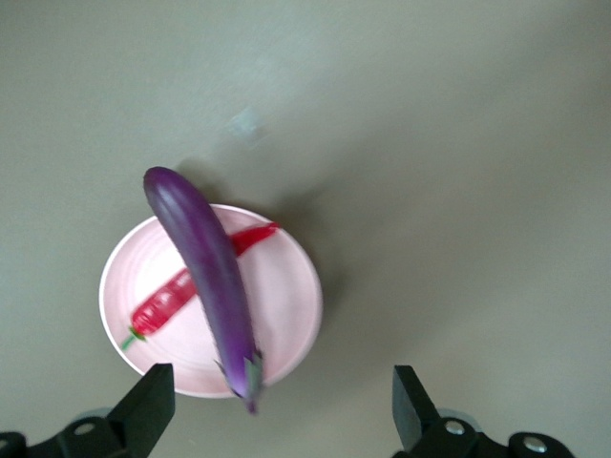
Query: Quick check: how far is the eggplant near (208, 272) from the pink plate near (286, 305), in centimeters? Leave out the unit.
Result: 10.2
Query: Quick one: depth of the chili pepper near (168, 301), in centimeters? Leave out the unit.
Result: 32.0
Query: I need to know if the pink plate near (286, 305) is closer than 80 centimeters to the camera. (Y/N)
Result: Y.
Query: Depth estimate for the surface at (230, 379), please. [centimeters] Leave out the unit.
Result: 33.0
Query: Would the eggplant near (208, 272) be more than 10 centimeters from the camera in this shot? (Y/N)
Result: Y.
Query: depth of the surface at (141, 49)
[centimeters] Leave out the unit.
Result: 29.1
